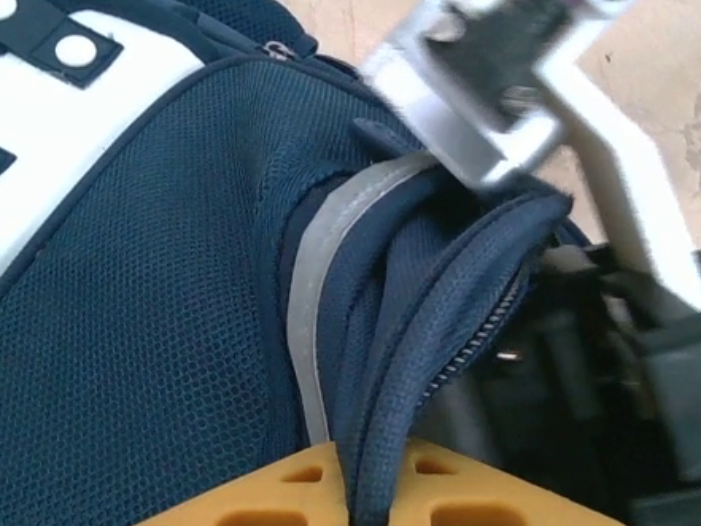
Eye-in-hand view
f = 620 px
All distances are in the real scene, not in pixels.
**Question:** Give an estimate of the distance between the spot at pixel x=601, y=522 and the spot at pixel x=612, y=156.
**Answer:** 6.4 cm

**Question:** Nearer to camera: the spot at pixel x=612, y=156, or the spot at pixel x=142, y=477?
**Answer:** The spot at pixel x=612, y=156

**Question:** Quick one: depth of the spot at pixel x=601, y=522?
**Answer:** 6.7 cm

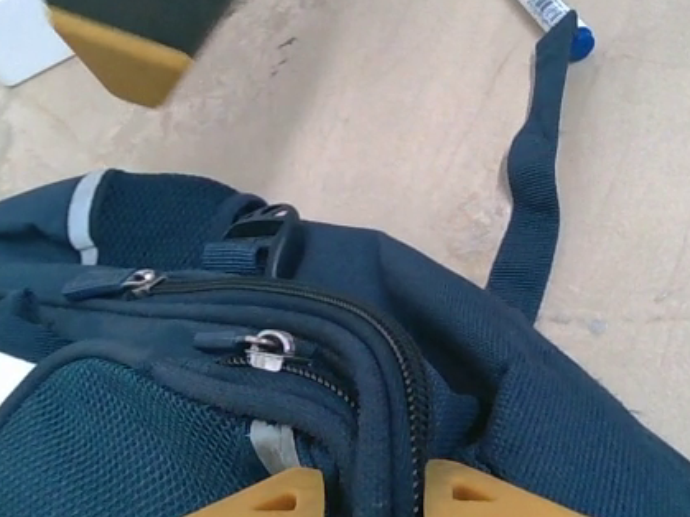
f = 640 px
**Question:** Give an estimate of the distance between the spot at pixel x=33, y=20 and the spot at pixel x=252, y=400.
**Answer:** 43.6 cm

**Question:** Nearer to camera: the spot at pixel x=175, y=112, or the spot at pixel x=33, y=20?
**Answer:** The spot at pixel x=175, y=112

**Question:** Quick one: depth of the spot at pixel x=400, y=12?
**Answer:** 35.3 cm

